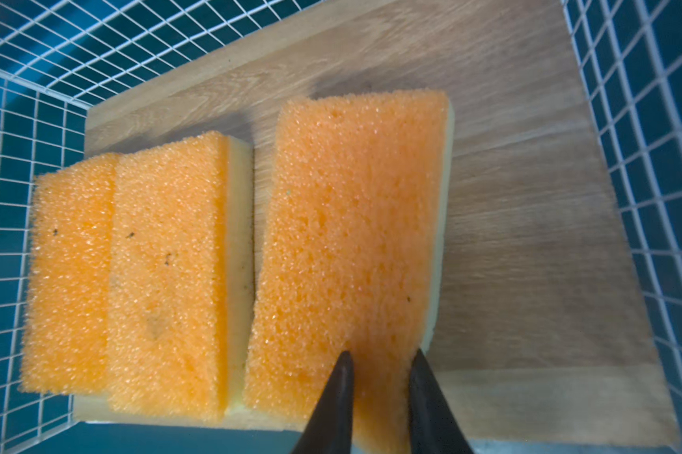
How far forward along the tool axis does the orange sponge at (x=72, y=204) sit relative to the gripper's fingertips?
71 mm

What vertical offset, in the gripper frame, lies between the orange sponge at (x=72, y=204) and the gripper's approach axis?
up: 28 mm

Is the orange sponge at (x=72, y=204) right of the gripper or left of it?
left

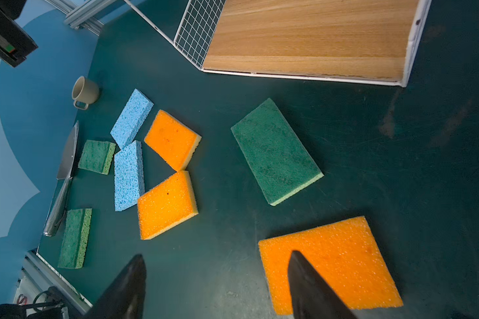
How far forward along the tool axis does the orange sponge at (x=174, y=141) sit relative to the gripper's fingertips?
293 mm

Is the orange sponge at (x=174, y=141) right of the gripper or left of it?
left

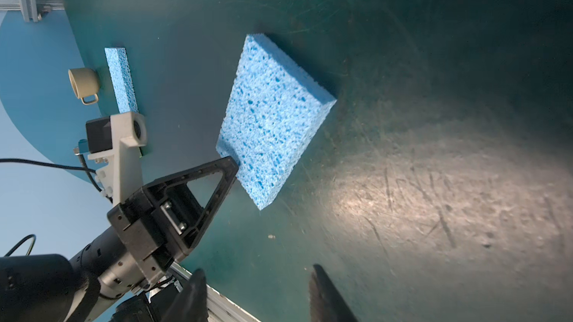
How far forward along the tool axis does the blue sponge at (x=279, y=104) sit relative to the gripper's fingertips?
112 mm

Is the blue sponge at (x=279, y=104) right of the gripper or left of it?
right

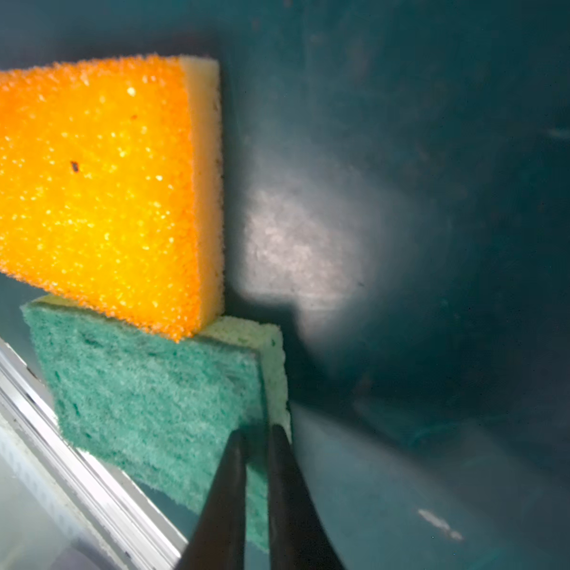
How far forward along the tool axis does the orange sponge at (x=88, y=157) sit relative to the gripper's fingertips?
22 mm

Is the green sponge at (x=154, y=398) right of the gripper or left of it?
left

